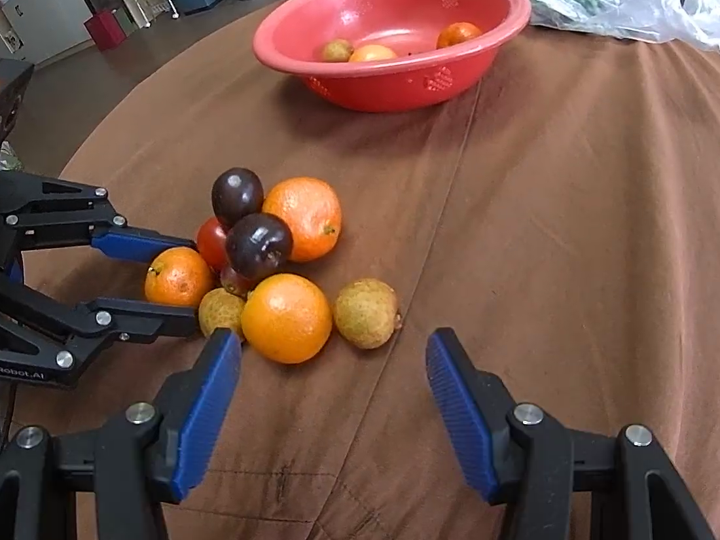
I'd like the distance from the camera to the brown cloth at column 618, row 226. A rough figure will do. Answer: 16 cm or so.
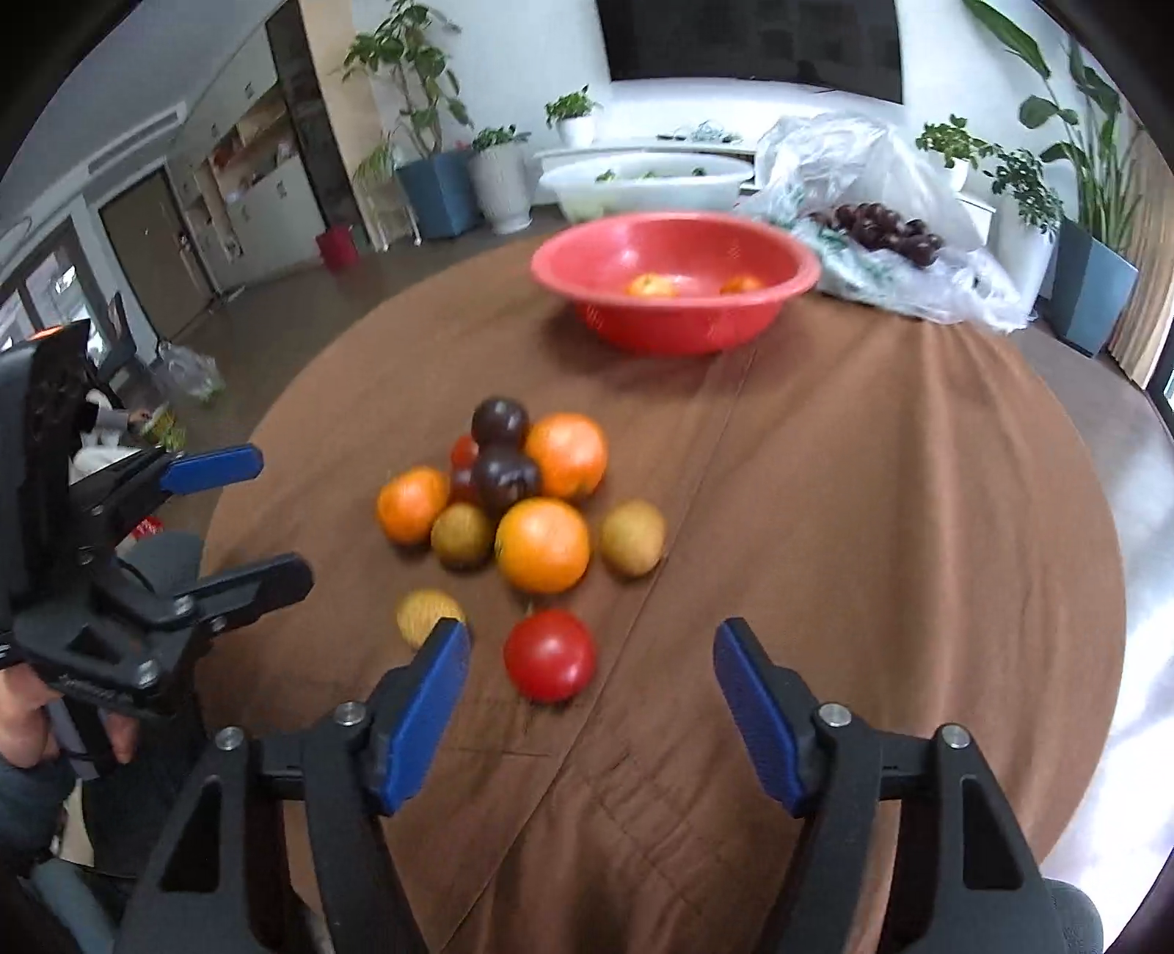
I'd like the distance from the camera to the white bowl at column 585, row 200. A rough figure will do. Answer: 35 cm or so.
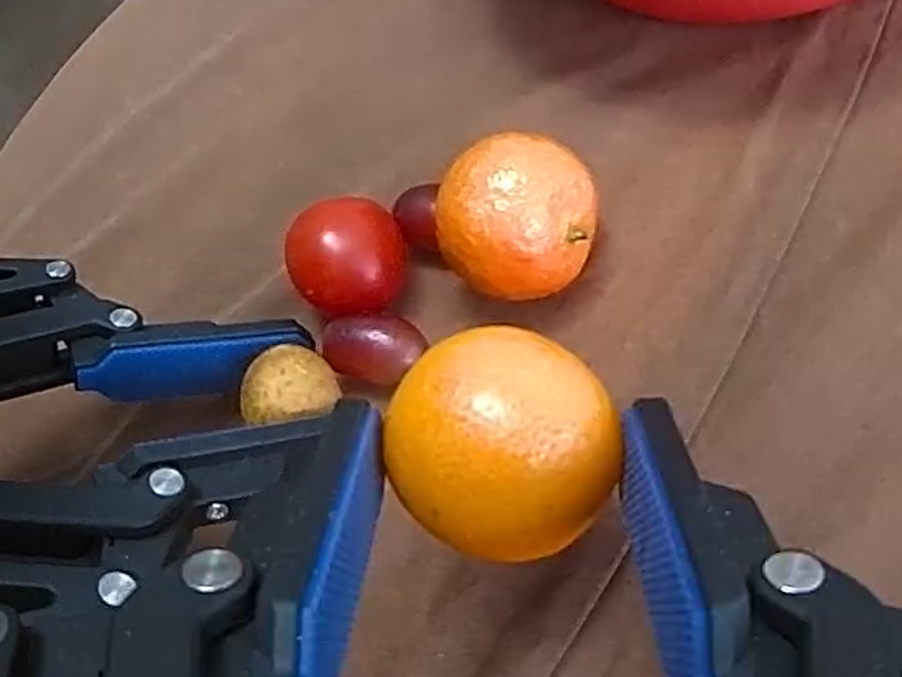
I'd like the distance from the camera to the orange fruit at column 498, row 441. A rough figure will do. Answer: 11 cm or so.
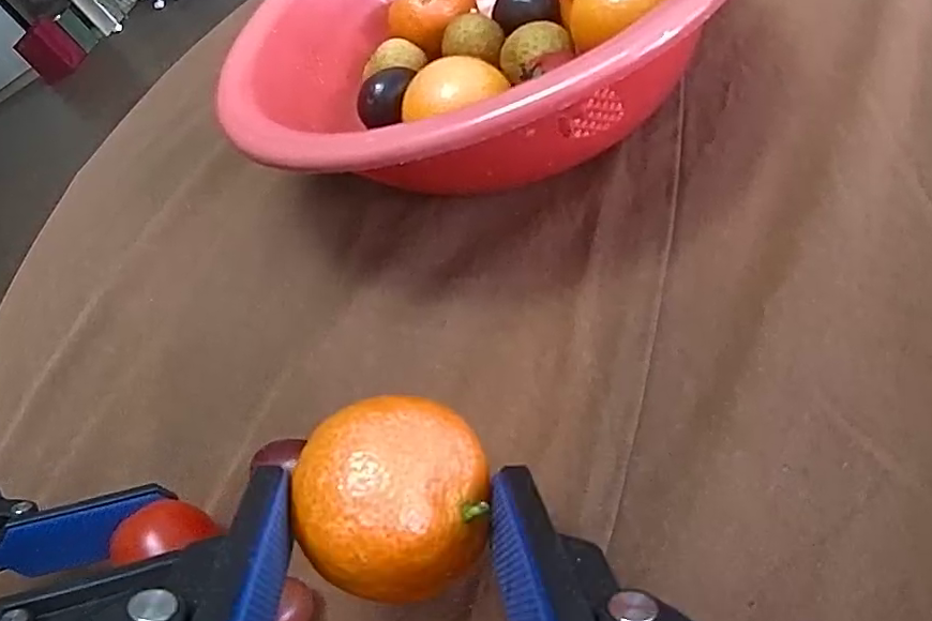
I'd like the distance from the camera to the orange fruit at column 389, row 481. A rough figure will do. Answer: 11 cm or so.
